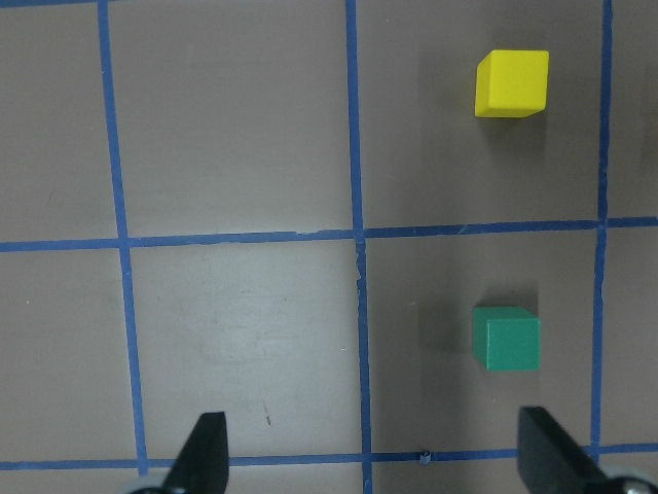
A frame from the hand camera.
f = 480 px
**Right or left: which direction should I push the yellow cube at pixel <512, 76> to close its gap with the photo's centre line? Format: JSON**
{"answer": "left"}

**If you cut the photo in half but wanted to keep the green cube at pixel <506, 331>, which half would you keep, left or right? Format: JSON**
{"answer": "right"}

**If the image centre were the origin and the x-axis pointed left, would the yellow cube at pixel <512, 76>'s x value be negative or positive? Format: JSON**
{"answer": "negative"}

